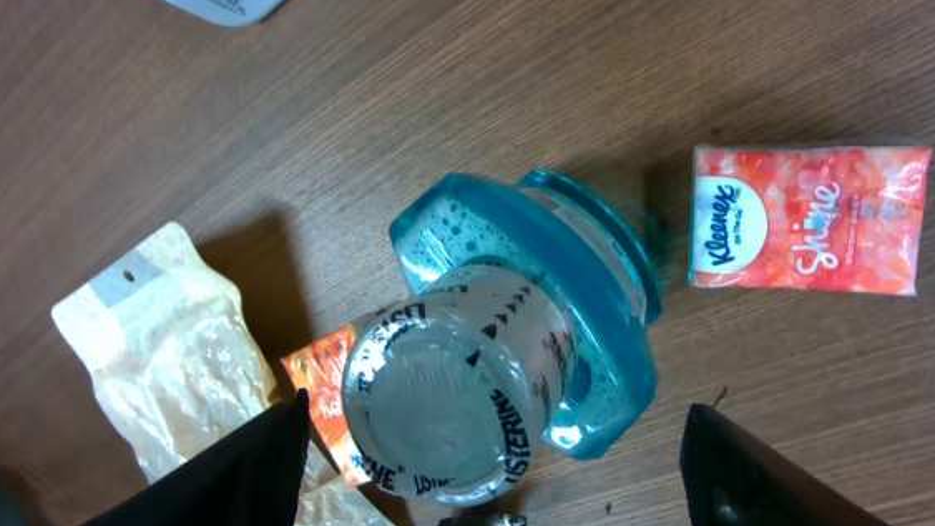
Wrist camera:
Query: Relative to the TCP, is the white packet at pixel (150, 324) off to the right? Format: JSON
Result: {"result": false}
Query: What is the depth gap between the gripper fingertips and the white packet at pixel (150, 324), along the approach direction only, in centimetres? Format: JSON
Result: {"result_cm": 18.2}
